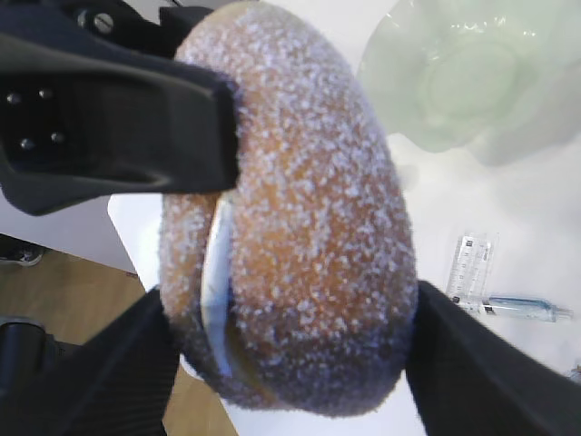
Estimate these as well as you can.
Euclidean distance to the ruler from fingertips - 0.327 metres
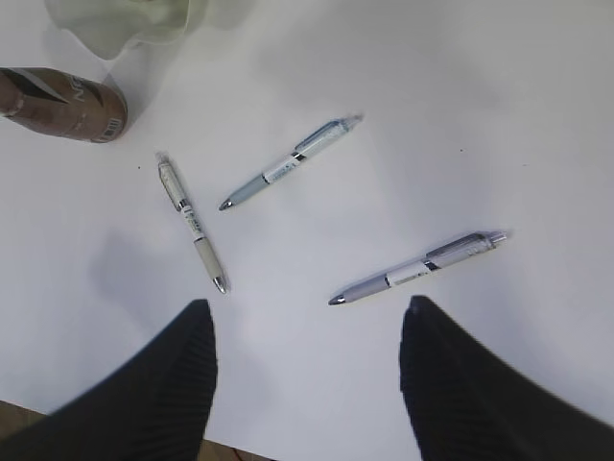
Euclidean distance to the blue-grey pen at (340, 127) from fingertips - 0.286 metres
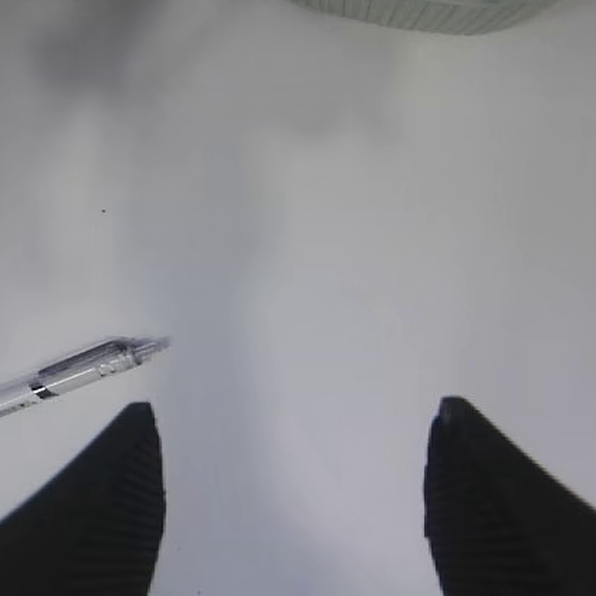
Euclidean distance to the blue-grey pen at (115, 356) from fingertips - 0.232 metres
